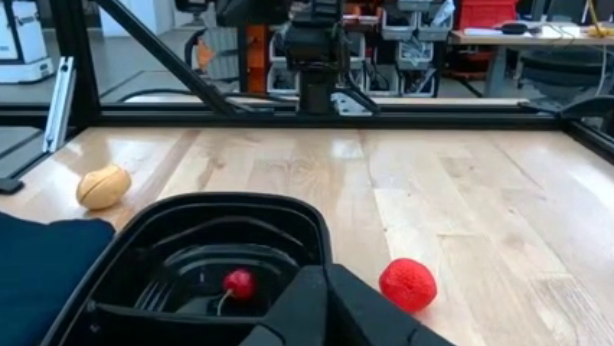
Which way, right or left in the camera's view, would the tan ball at (105,182) move if kicked on the side turned away from the bright red ball at (239,283)? -> right
Which direction, right or left, would a camera pan that heads toward the tan ball at (105,182)? -> left
Does a band rising from the image's bottom edge touch the tan ball at (105,182) before it touches the bright red ball at (239,283)? -> no
